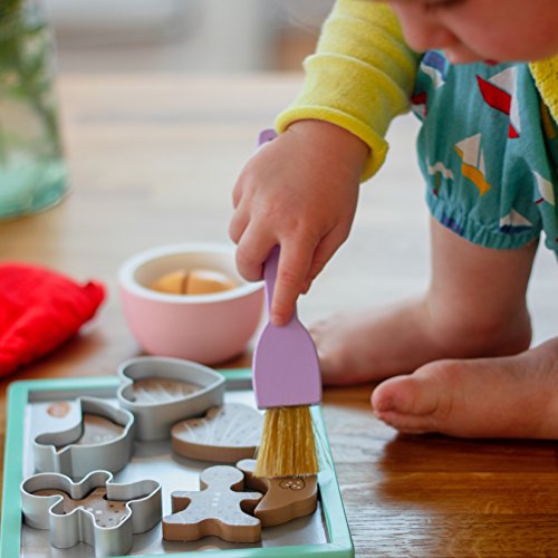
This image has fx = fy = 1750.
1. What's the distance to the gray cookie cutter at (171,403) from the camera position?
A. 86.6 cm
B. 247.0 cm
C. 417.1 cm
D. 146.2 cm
A
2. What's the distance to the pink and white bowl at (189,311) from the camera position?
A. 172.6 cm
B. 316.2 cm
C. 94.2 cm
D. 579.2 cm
C
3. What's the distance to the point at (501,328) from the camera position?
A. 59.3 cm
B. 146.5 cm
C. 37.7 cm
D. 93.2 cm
D
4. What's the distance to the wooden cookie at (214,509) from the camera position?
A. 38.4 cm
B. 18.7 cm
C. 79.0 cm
C
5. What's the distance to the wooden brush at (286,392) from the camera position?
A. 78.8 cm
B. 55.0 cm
A
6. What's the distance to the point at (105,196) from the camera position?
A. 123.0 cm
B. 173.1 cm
A
